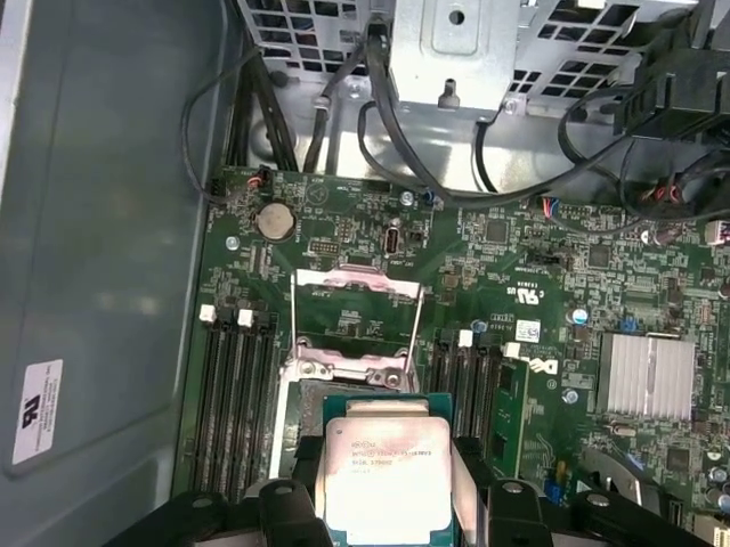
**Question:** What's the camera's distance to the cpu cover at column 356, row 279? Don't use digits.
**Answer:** Twenty-five centimetres.

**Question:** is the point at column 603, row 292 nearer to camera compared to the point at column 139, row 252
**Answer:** No.

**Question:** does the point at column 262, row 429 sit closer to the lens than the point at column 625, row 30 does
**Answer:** No.

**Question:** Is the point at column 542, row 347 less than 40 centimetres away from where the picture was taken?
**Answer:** Yes.

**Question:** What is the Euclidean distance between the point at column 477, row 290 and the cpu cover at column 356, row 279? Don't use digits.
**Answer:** Seven centimetres.

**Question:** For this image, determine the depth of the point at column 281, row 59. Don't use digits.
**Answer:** Twenty-six centimetres.

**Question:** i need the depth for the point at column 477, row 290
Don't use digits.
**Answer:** Twenty-five centimetres.

